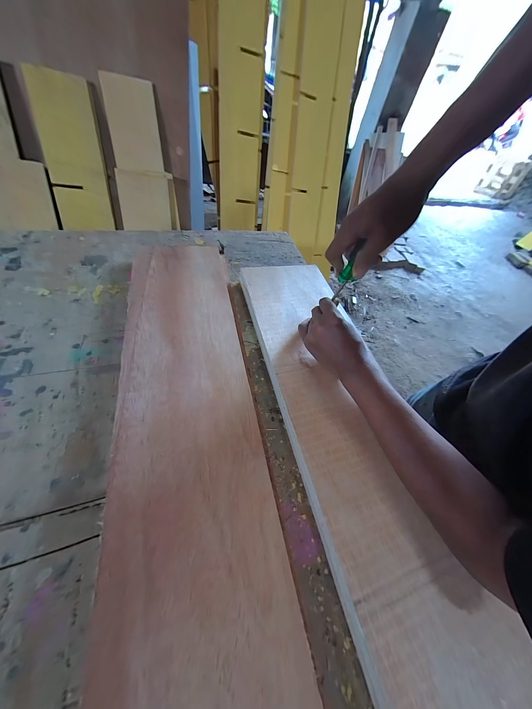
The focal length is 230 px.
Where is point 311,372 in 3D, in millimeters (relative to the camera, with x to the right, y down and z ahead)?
(79, 32, 395)

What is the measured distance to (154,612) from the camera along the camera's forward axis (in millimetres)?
222

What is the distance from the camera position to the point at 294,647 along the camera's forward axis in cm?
22.2

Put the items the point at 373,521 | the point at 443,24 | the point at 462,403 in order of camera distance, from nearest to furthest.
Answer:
the point at 373,521 < the point at 462,403 < the point at 443,24

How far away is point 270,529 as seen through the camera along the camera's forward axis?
27.1cm

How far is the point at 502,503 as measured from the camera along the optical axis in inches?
9.35

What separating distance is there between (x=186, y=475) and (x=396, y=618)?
0.884ft

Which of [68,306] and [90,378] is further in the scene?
[68,306]

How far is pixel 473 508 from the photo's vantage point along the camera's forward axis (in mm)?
239

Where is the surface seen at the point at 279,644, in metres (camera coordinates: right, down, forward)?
(0.013, 0.285, 0.222)

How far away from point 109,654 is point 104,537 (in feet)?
0.298

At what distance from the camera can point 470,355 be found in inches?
67.42

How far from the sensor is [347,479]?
304mm

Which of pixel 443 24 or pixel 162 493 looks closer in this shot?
pixel 162 493

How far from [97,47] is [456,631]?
180.3 centimetres

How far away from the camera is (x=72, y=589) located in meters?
0.242

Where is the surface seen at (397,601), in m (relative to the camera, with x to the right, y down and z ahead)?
(0.140, 0.263, 0.242)

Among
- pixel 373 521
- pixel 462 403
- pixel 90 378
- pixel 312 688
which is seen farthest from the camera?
pixel 462 403

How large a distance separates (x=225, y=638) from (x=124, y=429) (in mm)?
251

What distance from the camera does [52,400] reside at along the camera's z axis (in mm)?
350

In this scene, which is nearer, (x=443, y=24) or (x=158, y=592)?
(x=158, y=592)

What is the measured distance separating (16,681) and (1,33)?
167.9 cm

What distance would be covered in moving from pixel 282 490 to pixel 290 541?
5.7 cm
